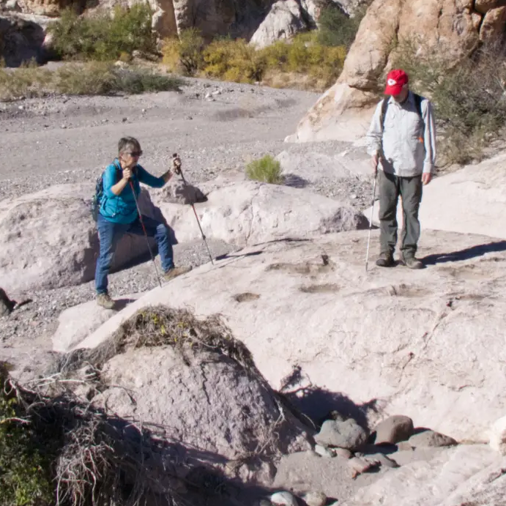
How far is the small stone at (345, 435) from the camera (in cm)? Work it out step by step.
Edge pixels: (315, 435), (367, 444)
Physical size: about 26.9 cm
Apparent size = sqrt((367 - 315)^2 + (444 - 435)^2) = 53 px
Focal length: about 800 px
Distance from the camera = focal length * physical size / apparent size = 800 * 26.9 / 53 = 406.0 cm
